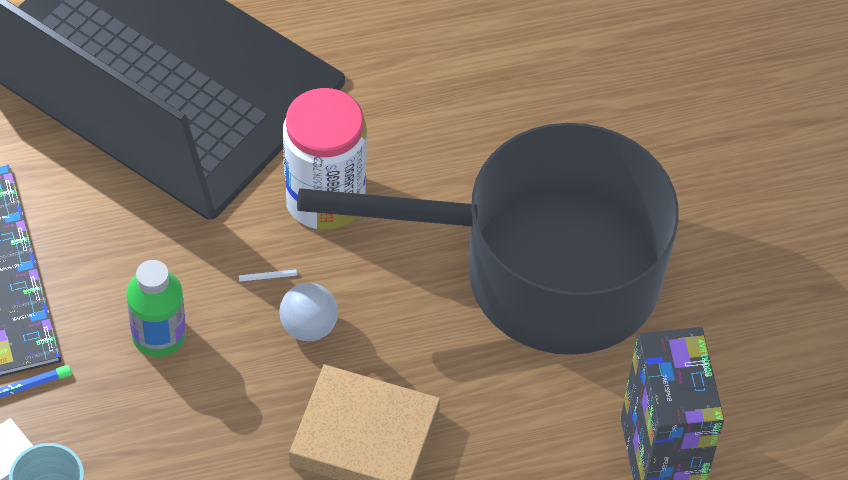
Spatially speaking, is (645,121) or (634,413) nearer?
(634,413)

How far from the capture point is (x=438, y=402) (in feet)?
7.567

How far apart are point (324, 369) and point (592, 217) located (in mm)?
333

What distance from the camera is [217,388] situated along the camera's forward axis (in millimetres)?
2337

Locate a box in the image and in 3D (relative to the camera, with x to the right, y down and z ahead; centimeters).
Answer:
[671, 407], at (22.1, 14.9, 215.8)

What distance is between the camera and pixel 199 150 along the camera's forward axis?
8.119 feet

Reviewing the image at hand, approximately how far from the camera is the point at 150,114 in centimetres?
229.2

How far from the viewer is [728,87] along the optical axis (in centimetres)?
255.8

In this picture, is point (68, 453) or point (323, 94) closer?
point (68, 453)

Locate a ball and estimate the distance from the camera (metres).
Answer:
[308, 312], 2.326 metres

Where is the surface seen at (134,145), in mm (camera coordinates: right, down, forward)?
(-287, -94, 2400)

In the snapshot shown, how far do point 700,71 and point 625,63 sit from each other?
8.0cm

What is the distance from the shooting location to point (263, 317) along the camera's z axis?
7.818 ft

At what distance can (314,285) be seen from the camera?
7.695 ft

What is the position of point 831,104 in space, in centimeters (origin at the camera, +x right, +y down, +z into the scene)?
(42.9, -14.3, 255.0)

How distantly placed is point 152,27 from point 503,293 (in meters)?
0.514

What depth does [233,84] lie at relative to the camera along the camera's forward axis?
2523 millimetres

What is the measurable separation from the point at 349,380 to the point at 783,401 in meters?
0.422

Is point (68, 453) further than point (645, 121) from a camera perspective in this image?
No
